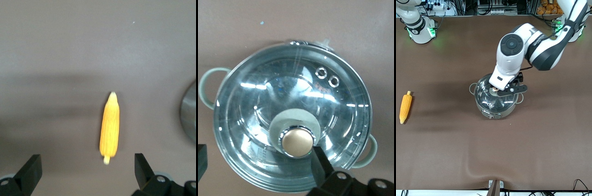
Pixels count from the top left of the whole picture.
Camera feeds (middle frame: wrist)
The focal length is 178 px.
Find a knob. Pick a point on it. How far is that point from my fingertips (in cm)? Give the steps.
Where the fingertips would meet: at (259, 155), depth ≈ 16.4 cm
Knob: at (296, 141), depth ≈ 21.0 cm
Ahead = object depth - fingertip depth = 21.0 - 16.4 = 4.6 cm
Right of the fingertips ≈ 4.1 cm
Down from the fingertips ≈ 0.1 cm
Straight-line distance = √(ahead² + right² + down²) = √(4.6² + 4.1² + 0.1²) = 6.2 cm
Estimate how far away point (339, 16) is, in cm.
36.2
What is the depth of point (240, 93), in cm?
29.2
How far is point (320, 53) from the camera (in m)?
0.255
